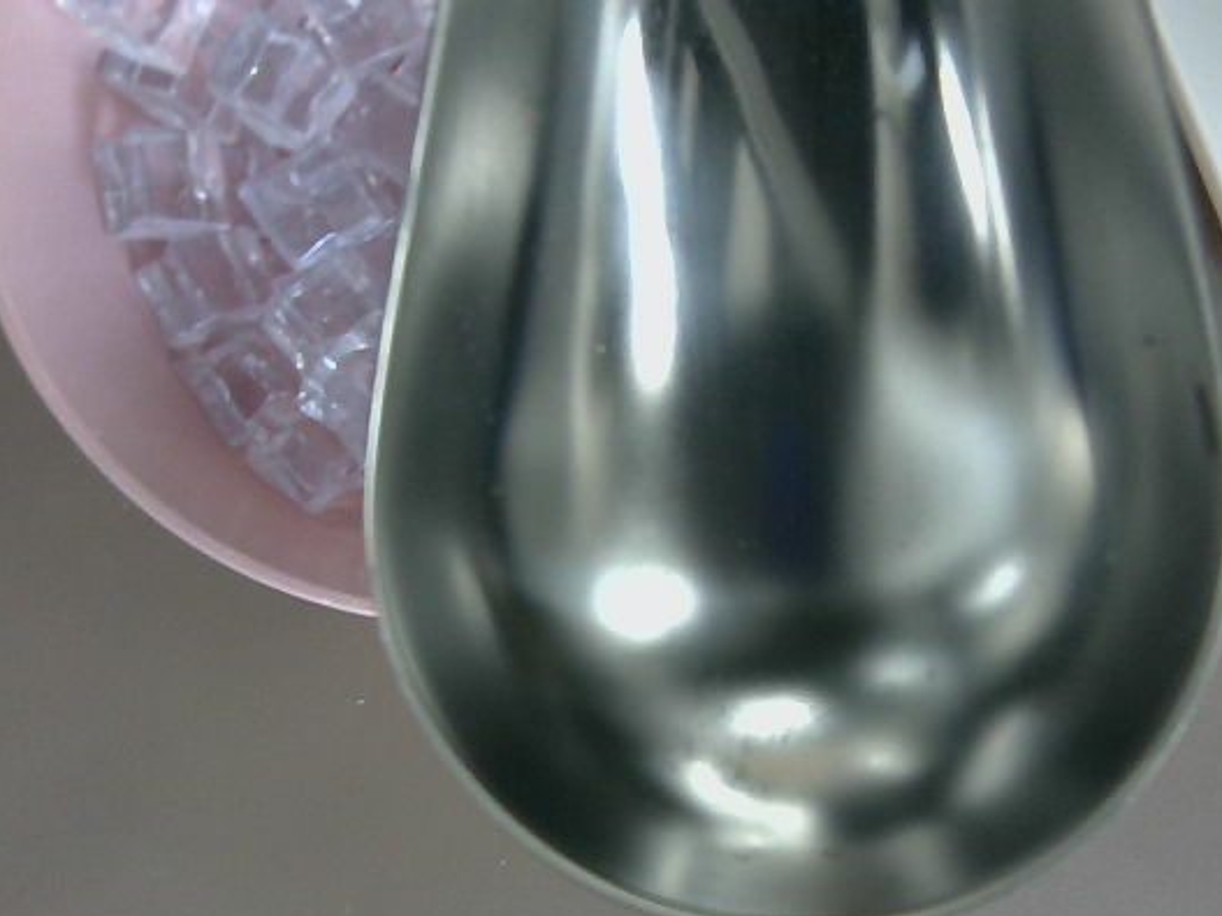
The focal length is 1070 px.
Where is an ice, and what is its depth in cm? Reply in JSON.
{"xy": [158, 175], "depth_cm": 24.7}
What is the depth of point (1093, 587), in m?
0.15
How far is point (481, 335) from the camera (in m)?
0.15
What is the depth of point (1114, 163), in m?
0.15
